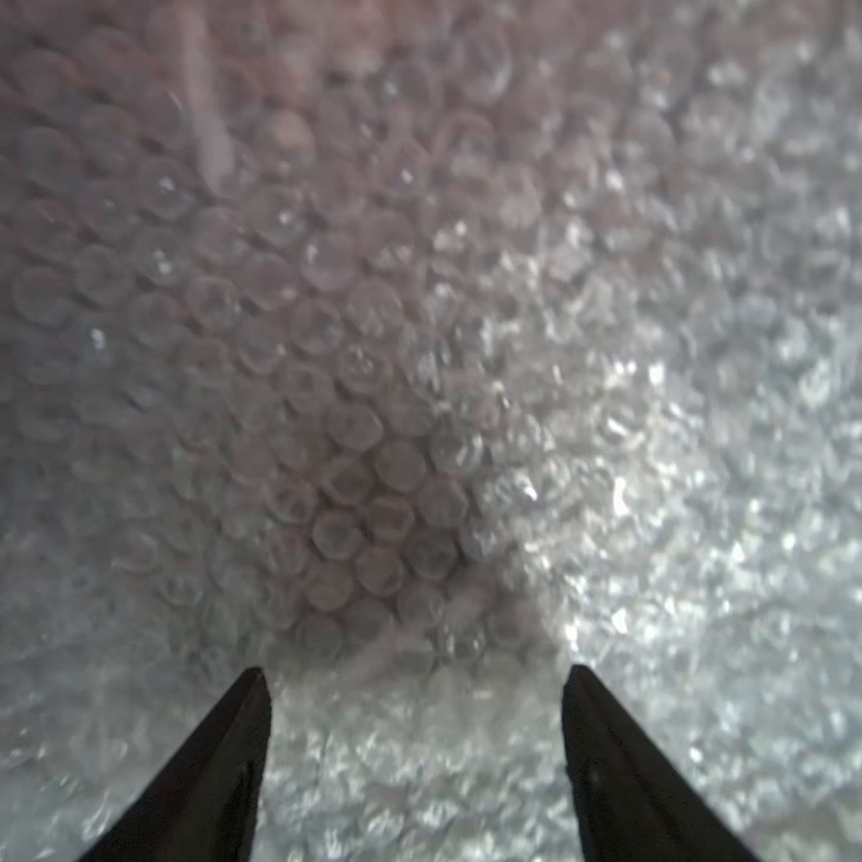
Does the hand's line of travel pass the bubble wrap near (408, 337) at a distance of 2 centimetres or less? no
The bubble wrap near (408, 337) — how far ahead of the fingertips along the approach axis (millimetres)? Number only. 24
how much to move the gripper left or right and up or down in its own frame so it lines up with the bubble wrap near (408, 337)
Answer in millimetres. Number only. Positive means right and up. [-1, 60]
